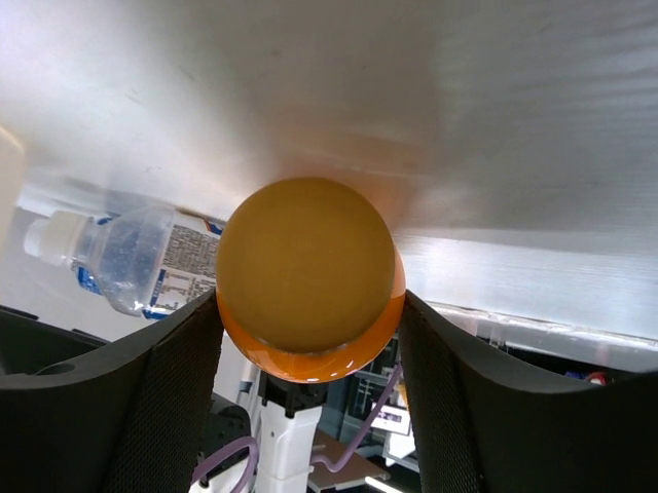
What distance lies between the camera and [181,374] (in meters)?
0.104

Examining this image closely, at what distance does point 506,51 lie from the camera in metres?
0.057

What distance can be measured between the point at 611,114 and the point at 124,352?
4.05 inches

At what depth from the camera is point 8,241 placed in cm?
51.8

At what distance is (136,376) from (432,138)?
3.09 inches

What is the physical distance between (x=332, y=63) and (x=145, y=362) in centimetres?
7.0

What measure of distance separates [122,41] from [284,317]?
0.243 feet

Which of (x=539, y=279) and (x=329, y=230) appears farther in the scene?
(x=539, y=279)

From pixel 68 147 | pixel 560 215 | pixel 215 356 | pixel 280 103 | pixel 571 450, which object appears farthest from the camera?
pixel 68 147

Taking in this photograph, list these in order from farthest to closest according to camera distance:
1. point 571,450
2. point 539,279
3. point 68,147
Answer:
1. point 539,279
2. point 68,147
3. point 571,450

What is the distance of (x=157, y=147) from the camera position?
13.4 cm

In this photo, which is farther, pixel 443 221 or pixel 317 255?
pixel 443 221

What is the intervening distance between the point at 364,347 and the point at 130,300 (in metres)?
0.151

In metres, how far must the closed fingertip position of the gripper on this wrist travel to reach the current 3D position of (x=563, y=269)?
0.106

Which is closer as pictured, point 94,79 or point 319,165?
point 94,79

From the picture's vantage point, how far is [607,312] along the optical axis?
0.798 feet

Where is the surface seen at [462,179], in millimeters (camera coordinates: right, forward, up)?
(34, 103, 19)

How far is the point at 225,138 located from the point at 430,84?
0.211ft

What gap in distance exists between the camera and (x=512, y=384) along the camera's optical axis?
0.208 feet

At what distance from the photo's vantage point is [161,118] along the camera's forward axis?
0.110 m

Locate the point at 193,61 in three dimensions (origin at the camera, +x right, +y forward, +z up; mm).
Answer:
(-26, 78, 37)

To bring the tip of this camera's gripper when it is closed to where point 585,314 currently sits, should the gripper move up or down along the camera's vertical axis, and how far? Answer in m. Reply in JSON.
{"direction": "down", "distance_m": 0.025}

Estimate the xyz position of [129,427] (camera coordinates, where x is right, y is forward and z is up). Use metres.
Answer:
(-0.039, 0.077, -0.034)

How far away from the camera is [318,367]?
0.123 metres

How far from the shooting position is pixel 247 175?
5.53 inches

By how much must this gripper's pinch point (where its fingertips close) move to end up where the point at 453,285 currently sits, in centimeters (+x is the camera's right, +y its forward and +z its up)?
(9.1, 12.4, -0.5)

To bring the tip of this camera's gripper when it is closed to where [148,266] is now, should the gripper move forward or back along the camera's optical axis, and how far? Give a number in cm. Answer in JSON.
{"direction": "forward", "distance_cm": 6.6}
